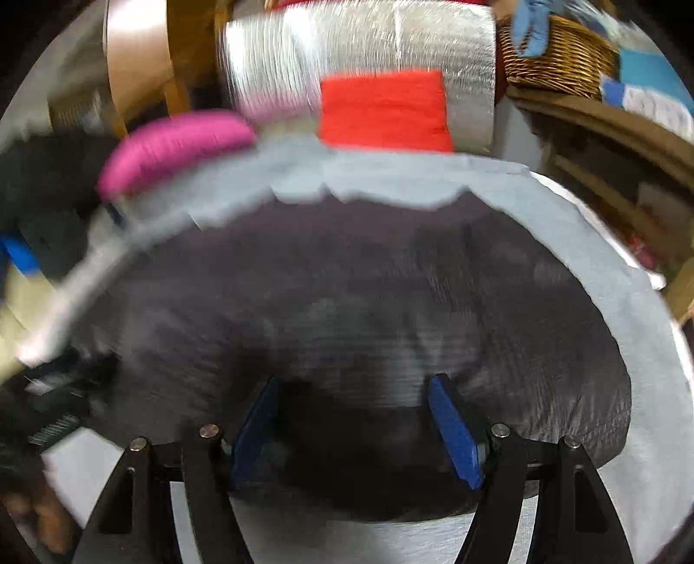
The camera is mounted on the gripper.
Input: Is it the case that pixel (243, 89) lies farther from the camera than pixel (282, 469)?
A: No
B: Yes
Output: B: Yes
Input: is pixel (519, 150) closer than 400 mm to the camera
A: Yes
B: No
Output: B: No
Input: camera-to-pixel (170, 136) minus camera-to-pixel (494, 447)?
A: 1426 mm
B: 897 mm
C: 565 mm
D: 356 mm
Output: D: 356 mm
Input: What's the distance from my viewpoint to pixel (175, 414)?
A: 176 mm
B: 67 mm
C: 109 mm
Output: C: 109 mm
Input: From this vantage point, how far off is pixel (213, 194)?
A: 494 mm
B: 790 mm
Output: A: 494 mm
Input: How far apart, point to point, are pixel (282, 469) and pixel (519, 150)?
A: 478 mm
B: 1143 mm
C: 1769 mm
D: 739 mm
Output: B: 1143 mm
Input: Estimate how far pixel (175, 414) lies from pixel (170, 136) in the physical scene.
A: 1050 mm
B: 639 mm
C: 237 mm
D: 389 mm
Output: B: 639 mm
